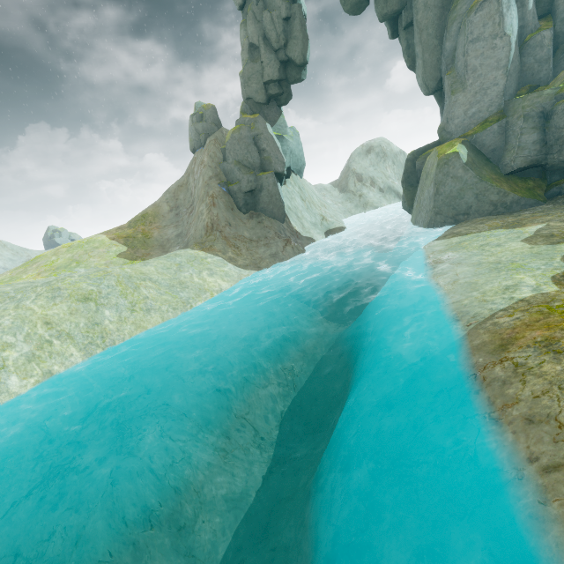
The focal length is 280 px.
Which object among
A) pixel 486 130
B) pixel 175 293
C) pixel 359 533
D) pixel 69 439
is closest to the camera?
pixel 359 533

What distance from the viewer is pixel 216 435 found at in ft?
40.9

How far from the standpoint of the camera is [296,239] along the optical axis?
30766mm

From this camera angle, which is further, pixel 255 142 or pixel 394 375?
pixel 255 142

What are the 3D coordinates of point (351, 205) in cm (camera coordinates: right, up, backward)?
(1293, 1425, -5272)

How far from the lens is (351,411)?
876 cm

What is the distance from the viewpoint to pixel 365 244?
117 feet

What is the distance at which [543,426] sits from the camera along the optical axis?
434cm

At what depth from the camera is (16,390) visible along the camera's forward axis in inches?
476

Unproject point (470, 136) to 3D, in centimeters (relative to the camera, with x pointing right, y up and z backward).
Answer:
(1376, 1067, -2062)

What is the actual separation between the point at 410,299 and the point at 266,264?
1479 cm

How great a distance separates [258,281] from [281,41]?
2494 centimetres

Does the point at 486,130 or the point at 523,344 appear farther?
the point at 486,130

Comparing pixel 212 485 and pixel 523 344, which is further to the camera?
pixel 212 485

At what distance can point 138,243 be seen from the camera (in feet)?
95.6

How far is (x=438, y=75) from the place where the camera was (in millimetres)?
23906

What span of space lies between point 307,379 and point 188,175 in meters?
30.2

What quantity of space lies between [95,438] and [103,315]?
687 cm

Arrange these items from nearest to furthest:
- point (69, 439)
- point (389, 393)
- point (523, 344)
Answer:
point (523, 344) → point (389, 393) → point (69, 439)

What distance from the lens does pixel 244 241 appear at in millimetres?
27000

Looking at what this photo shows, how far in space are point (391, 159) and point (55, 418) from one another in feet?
210

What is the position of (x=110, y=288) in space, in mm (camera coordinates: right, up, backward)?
(-10456, -403, -17203)

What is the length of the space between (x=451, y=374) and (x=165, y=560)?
428 inches
